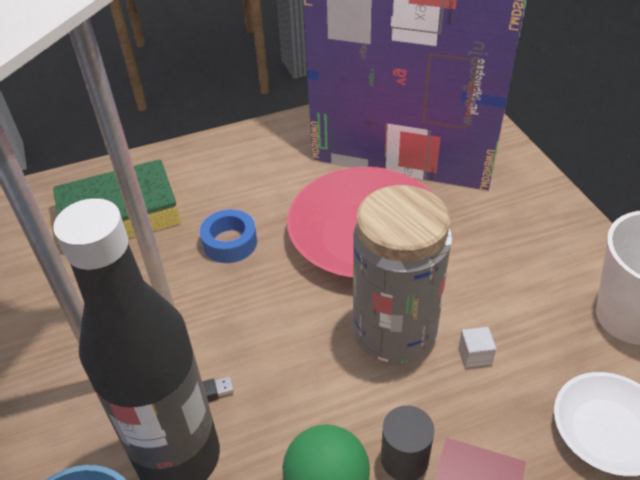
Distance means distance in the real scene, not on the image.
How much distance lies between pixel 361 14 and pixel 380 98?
0.269ft

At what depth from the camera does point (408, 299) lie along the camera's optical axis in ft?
1.536

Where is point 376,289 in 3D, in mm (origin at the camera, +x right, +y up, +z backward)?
(38, -34, -469)

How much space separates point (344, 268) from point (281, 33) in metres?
1.736

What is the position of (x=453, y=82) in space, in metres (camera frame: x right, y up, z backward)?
(0.115, 0.135, -0.591)

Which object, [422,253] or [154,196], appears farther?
[154,196]

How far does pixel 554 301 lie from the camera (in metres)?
0.568

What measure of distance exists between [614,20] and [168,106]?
5.082ft

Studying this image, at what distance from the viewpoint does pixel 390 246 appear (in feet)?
1.437

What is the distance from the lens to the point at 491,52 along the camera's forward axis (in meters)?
0.561

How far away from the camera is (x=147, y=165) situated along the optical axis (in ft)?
2.168

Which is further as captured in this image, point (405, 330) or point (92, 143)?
point (92, 143)

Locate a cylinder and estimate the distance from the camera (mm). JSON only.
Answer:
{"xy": [406, 442], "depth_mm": 440}

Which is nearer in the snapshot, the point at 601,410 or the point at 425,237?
the point at 425,237

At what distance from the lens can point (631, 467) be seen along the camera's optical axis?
458mm

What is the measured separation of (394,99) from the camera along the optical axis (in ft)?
2.038

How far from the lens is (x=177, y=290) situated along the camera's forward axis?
59.0 centimetres

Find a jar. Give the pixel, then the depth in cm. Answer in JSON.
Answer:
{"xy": [399, 272], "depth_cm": 44.8}

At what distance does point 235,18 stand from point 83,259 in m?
2.318
